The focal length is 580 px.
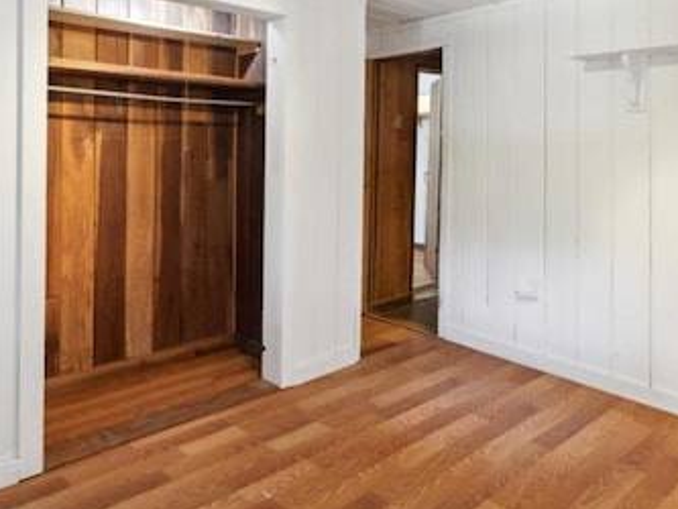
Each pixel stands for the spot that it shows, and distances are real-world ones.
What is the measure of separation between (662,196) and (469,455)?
1.59 m

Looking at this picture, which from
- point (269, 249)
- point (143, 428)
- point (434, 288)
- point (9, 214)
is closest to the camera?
point (9, 214)

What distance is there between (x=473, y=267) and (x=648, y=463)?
1.51 meters

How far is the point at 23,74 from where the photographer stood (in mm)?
1979

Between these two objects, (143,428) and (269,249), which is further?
(269,249)

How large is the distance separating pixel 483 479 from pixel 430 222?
4149 millimetres

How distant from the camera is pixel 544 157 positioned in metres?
3.41

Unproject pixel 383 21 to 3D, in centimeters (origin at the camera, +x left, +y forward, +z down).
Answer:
(-30, 405, -165)

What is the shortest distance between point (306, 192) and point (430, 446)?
137 centimetres

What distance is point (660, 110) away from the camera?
2.98m

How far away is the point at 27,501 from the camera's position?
79.6 inches

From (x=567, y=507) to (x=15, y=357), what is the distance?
2.06m

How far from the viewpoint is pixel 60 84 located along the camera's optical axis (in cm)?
271

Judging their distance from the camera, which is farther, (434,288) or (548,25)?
(434,288)

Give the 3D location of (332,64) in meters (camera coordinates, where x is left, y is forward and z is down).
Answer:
(0.04, 3.16, -1.06)

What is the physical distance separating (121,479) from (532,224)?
8.35 ft

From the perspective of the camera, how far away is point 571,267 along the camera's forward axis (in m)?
3.39

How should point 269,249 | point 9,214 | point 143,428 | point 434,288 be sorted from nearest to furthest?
1. point 9,214
2. point 143,428
3. point 269,249
4. point 434,288

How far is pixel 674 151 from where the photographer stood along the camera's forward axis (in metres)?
2.96

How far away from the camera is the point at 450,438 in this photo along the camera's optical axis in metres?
2.68

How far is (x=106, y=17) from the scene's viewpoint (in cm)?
274

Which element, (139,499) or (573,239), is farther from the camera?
(573,239)

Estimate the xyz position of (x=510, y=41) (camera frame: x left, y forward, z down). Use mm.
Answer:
(-991, 3471, -1264)
